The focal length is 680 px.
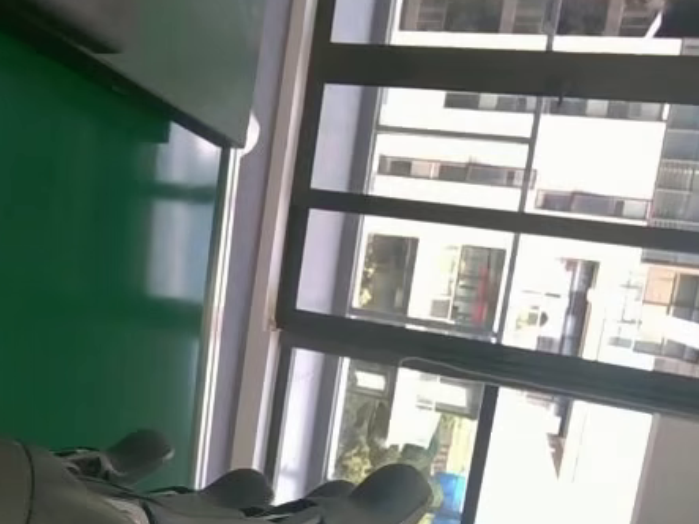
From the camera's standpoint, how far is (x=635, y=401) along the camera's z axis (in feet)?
9.215

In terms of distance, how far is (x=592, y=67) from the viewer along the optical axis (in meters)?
2.746

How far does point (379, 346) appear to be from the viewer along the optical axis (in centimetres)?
298.8

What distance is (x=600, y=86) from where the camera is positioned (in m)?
2.743

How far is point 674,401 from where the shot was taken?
2789 millimetres

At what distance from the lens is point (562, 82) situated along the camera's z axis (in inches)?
109.59

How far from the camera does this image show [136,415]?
0.736m
